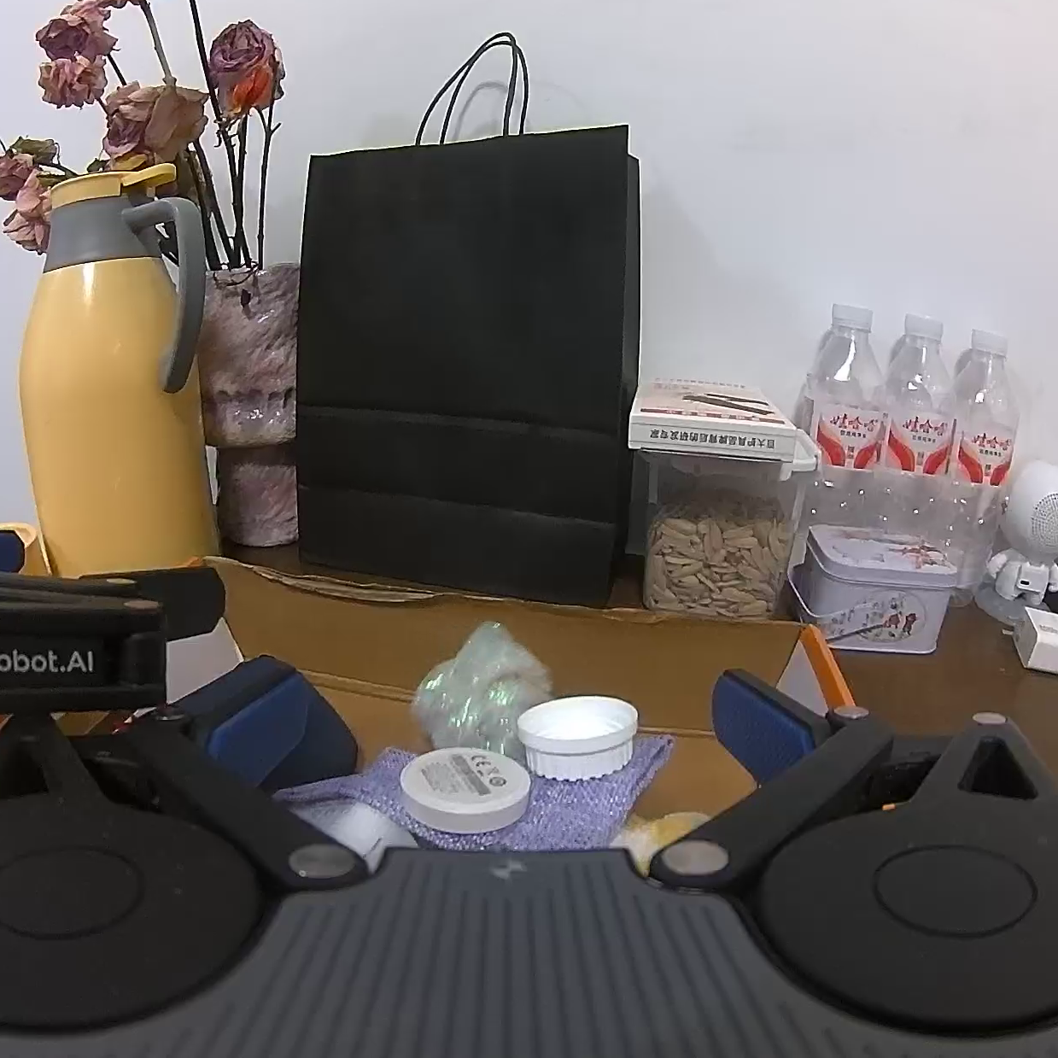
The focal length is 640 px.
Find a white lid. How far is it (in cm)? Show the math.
Position in the image: (578, 736)
Edges: (519, 739), (634, 739)
Size in the image = 634 − 519 = 115 px
True size ≈ 3.8 cm
Depth = focal length × true size ÷ size in the image = 640 × 3.8 ÷ 115 = 21.1 cm
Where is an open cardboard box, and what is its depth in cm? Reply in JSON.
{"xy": [685, 683], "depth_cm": 29.6}
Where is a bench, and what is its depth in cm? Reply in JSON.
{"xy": [1019, 681], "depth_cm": 32.5}
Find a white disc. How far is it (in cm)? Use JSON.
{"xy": [464, 787], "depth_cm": 18.4}
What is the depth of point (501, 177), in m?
0.382
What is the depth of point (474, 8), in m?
0.430
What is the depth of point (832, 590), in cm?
38.0
